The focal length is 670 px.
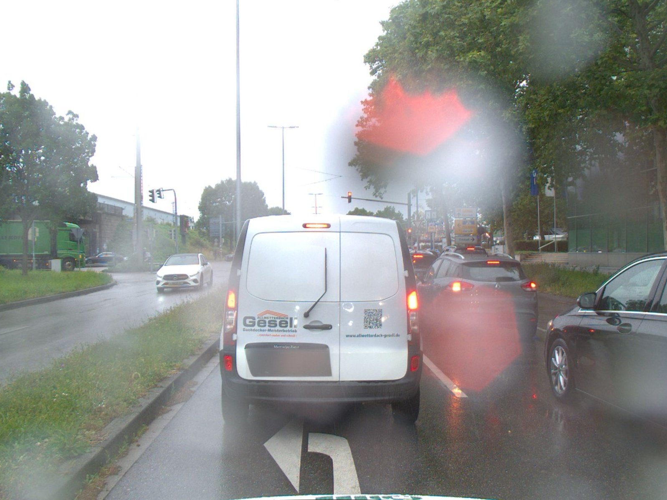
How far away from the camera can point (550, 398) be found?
36.1 feet

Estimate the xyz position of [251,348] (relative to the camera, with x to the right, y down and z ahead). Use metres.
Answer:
(-0.67, 0.77, 5.50)

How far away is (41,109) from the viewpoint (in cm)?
3112

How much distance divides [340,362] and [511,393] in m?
6.70

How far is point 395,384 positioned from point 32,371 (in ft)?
15.4

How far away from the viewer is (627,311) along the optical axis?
565 centimetres

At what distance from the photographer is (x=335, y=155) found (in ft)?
17.9

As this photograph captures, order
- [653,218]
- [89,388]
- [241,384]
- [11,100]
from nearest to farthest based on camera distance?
[241,384], [89,388], [11,100], [653,218]

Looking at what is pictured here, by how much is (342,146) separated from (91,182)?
2993cm

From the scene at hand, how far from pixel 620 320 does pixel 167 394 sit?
4246 mm

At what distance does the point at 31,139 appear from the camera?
3092 centimetres

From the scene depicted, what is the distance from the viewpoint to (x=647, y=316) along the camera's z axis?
17.8 ft

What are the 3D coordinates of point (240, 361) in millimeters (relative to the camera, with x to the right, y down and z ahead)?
(-738, 847, 5363)

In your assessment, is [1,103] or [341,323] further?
[1,103]

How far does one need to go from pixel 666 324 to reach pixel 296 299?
2.85m

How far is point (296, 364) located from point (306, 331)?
266mm

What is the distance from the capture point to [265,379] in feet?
17.8

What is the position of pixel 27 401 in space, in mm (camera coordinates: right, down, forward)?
(-2487, 1178, 5481)

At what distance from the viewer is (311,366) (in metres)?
5.38

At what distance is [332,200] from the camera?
18.0ft

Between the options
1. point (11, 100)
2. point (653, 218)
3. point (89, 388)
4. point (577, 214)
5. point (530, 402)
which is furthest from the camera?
point (653, 218)

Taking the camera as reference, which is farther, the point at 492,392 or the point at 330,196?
the point at 492,392

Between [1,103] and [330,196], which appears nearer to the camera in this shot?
[330,196]
